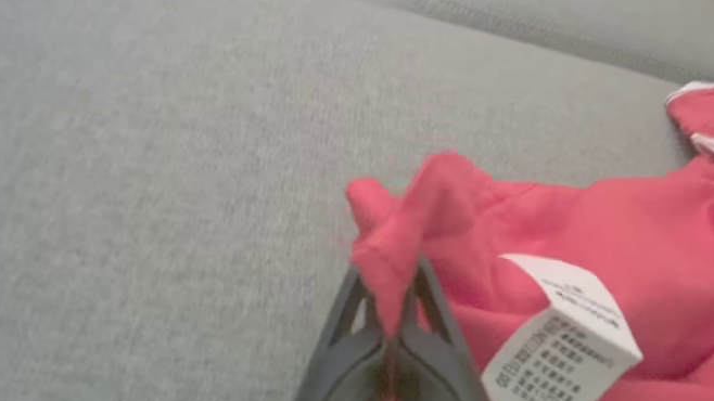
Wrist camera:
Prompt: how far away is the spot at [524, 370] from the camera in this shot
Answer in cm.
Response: 10.8cm.

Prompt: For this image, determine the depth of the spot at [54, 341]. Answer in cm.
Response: 14.1cm.

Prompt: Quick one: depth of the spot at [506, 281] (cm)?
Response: 12.0cm.

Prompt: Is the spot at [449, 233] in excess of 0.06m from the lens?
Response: Yes.

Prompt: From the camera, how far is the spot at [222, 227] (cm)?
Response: 17.8cm.

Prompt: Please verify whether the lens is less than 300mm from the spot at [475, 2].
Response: No.

